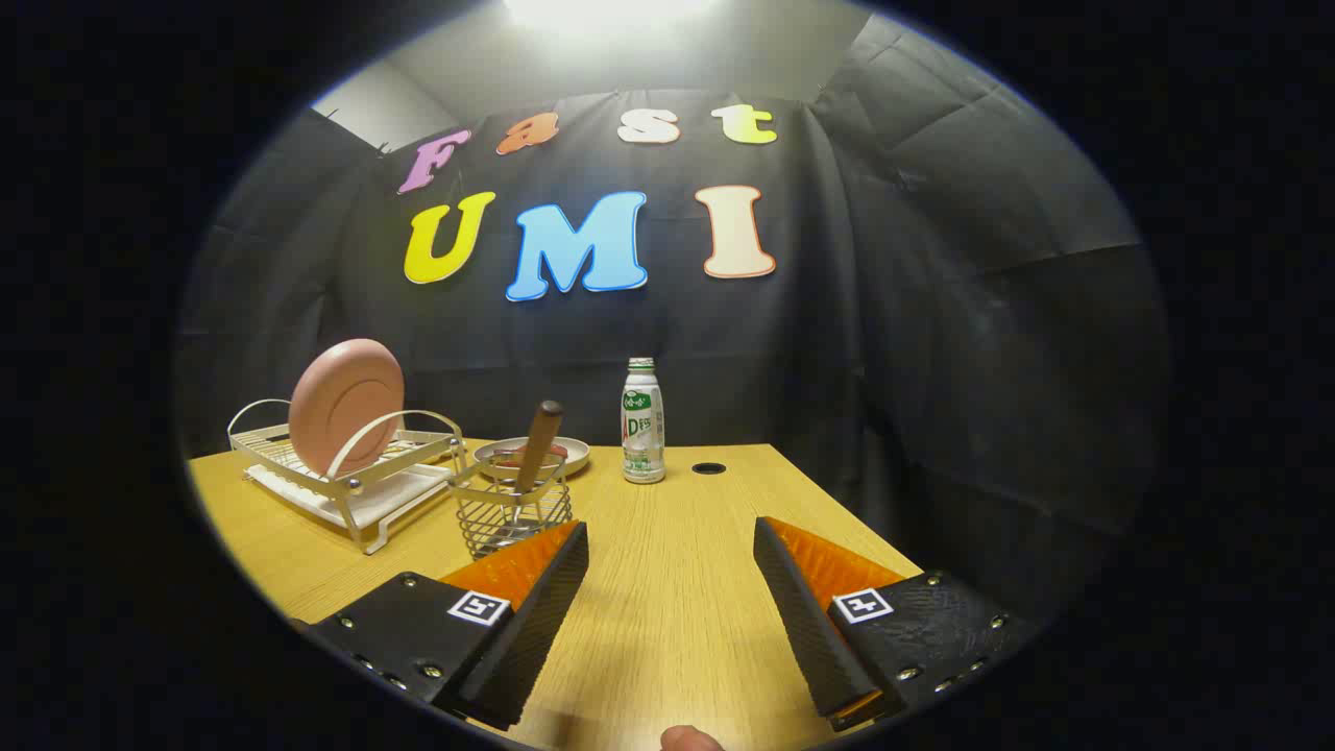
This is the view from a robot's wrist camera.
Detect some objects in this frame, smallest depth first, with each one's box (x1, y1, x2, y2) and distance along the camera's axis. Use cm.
- wooden handled utensil: [515, 401, 563, 493], 16.8 cm
- white bottle: [621, 358, 665, 484], 46.9 cm
- yellow letter U: [404, 192, 495, 284], 71.0 cm
- blue letter M: [506, 192, 648, 301], 72.4 cm

